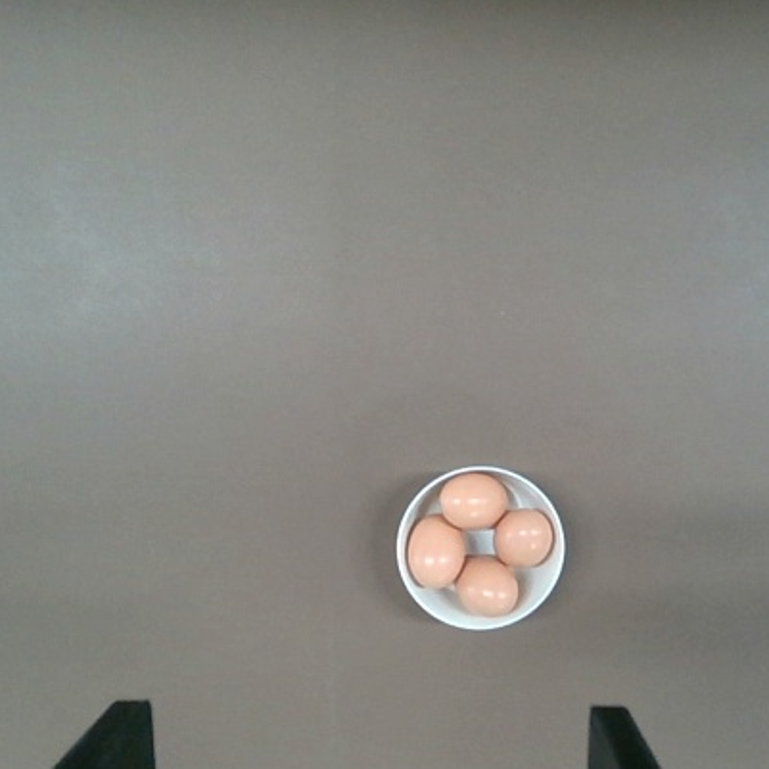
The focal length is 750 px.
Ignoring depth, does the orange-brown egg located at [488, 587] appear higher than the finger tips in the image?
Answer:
yes
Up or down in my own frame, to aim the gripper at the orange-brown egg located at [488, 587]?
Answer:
down
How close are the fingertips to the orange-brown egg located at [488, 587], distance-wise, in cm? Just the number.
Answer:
38.0
